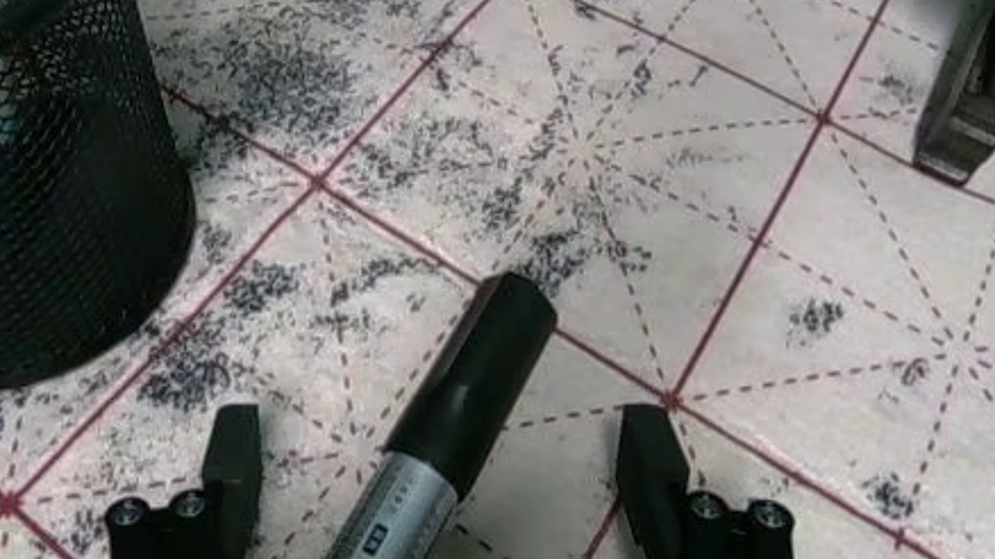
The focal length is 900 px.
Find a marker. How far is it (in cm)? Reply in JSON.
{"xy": [441, 439], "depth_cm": 17.4}
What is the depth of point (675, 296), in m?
0.212
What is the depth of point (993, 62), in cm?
22.9
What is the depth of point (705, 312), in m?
0.209
